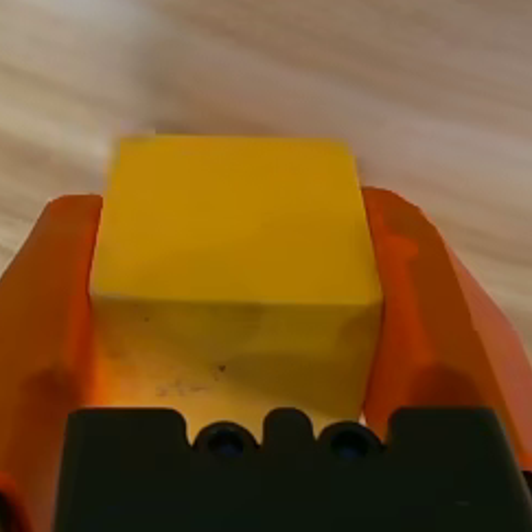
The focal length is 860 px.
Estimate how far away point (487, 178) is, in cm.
16.8
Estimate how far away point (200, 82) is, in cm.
16.5
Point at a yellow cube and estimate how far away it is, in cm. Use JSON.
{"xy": [230, 285], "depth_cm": 12.1}
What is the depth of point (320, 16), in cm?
15.4
